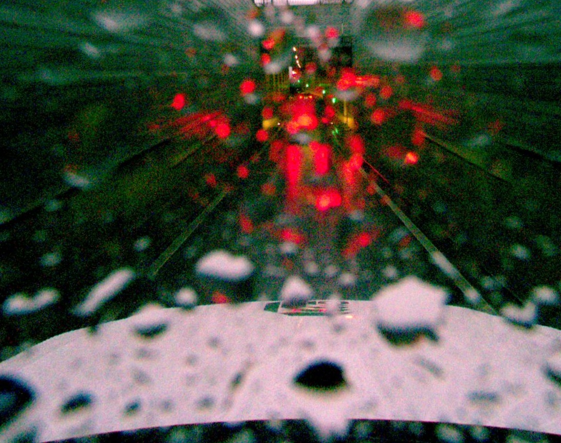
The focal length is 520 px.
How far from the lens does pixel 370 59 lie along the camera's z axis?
738 inches

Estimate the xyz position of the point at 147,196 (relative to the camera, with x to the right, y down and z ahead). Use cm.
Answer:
(-186, -37, 744)

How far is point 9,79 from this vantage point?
12.8 feet

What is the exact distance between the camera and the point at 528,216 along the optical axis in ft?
20.4

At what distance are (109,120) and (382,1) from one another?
1208cm

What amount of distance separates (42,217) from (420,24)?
350 inches

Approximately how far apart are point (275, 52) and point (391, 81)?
1820 centimetres

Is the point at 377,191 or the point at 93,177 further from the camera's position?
the point at 377,191

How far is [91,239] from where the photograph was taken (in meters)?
5.59

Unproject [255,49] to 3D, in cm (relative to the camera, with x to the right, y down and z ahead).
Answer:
(-121, -786, 2326)

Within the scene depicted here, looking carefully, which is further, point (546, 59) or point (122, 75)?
point (122, 75)

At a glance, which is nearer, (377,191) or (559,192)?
(559,192)

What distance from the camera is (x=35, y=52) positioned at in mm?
4264

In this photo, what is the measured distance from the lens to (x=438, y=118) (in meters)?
9.77

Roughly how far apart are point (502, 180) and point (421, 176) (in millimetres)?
4038

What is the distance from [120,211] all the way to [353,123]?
22.6m

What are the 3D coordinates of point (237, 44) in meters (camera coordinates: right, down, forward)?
(-1.49, -5.95, 17.05)

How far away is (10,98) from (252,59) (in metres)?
18.9

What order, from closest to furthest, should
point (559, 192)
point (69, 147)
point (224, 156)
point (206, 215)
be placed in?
1. point (69, 147)
2. point (559, 192)
3. point (206, 215)
4. point (224, 156)

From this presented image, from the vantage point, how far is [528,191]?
6.09 meters

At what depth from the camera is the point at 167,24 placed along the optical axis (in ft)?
27.0

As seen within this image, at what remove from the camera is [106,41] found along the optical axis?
571 cm

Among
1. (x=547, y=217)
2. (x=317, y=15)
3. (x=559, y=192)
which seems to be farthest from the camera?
(x=317, y=15)
